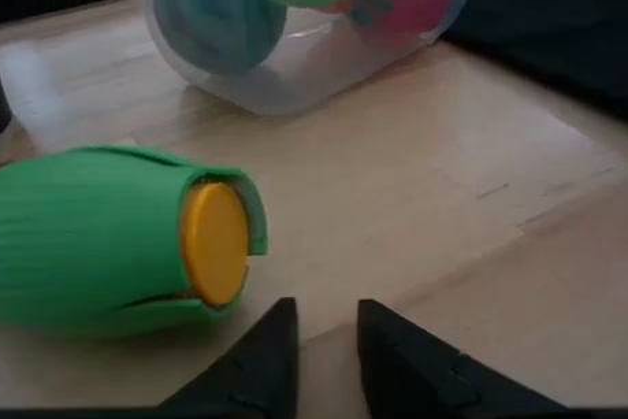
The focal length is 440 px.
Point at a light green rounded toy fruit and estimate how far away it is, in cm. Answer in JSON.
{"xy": [52, 254], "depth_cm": 9.5}
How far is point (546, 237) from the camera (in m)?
0.127
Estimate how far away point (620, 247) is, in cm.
12.2
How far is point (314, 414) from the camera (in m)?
0.096
